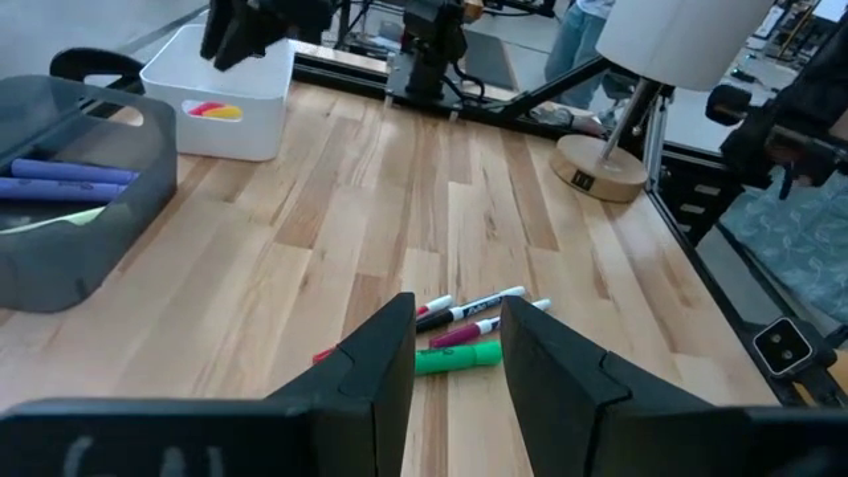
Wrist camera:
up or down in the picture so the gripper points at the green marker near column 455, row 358 down
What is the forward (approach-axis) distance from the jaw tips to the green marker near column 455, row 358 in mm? 188
